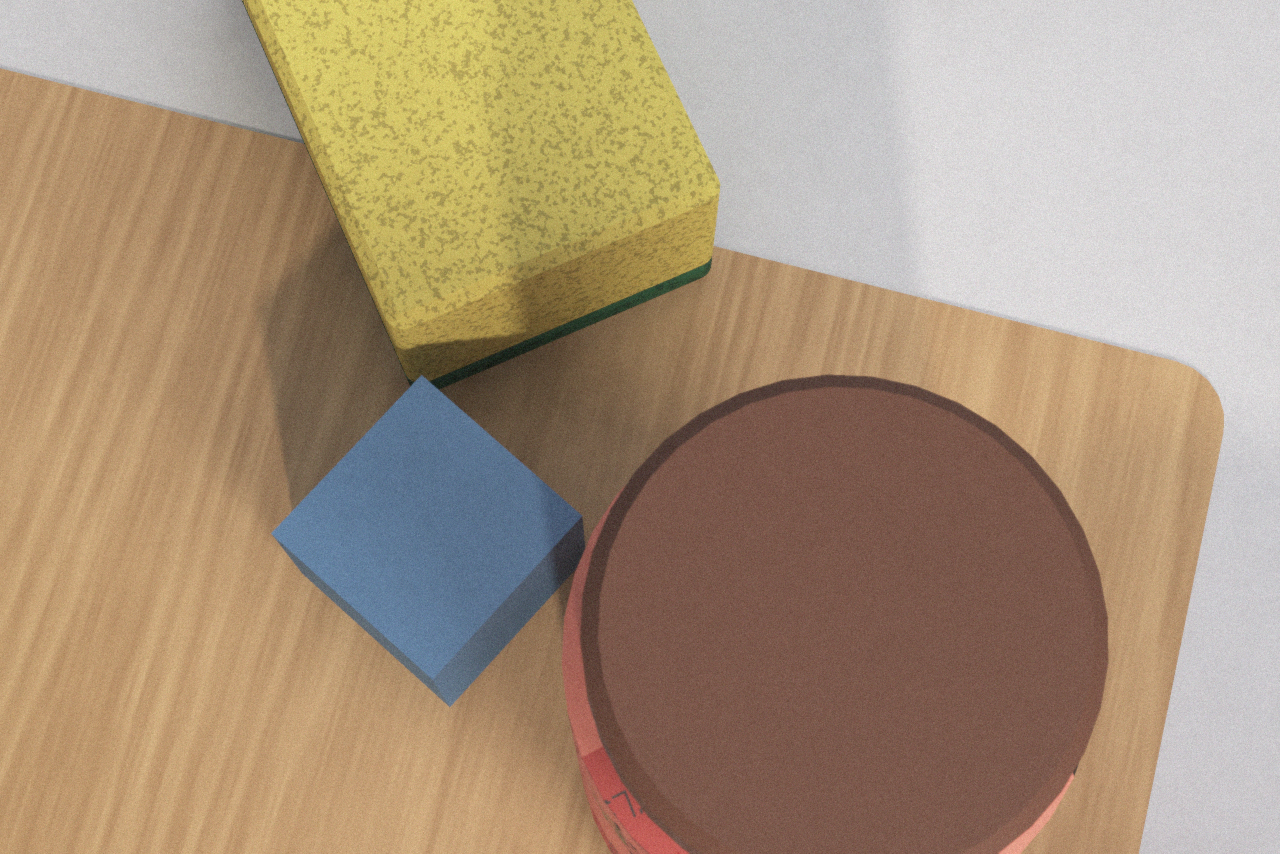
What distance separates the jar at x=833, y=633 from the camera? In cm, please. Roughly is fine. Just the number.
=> 24
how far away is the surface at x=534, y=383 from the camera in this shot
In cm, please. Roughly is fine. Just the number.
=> 37
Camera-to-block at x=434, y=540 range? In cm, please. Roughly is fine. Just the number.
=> 33
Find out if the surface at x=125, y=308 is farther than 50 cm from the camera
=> No.
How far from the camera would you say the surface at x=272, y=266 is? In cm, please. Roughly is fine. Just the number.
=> 38
